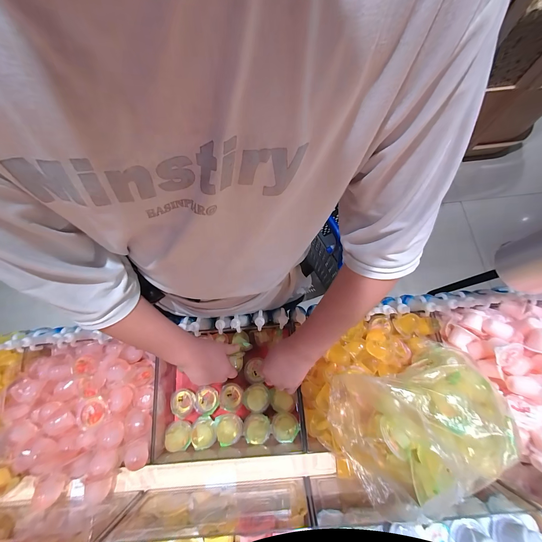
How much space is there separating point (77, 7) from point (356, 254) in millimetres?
334

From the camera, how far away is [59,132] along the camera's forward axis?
157 mm

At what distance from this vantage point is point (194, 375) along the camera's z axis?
1.438 feet

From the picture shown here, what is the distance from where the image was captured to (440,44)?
162 millimetres

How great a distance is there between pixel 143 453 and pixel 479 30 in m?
0.721

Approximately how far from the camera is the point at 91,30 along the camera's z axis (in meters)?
0.126

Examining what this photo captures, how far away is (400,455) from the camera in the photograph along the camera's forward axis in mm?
347

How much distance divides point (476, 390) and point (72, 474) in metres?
0.708

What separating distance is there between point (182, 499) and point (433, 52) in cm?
66.6

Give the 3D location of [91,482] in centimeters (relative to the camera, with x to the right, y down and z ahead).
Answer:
(-31.8, 37.4, 42.3)

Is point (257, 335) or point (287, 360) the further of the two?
point (257, 335)

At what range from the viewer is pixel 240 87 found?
0.157 metres

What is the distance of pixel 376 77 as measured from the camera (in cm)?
18.1

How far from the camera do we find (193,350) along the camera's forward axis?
43.0cm

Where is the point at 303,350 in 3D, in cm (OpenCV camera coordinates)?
(5.6, 13.7, 41.1)

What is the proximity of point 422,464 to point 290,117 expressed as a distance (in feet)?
1.526

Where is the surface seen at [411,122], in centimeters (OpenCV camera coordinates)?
(12.2, -12.9, 20.7)

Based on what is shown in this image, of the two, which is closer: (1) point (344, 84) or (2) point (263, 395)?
(1) point (344, 84)

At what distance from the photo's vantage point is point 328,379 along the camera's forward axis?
467 millimetres

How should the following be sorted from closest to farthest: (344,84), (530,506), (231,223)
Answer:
(344,84), (231,223), (530,506)

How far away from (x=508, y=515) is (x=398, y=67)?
55.0cm

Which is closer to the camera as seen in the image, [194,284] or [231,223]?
[231,223]

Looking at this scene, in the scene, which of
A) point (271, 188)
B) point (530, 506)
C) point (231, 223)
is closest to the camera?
point (271, 188)
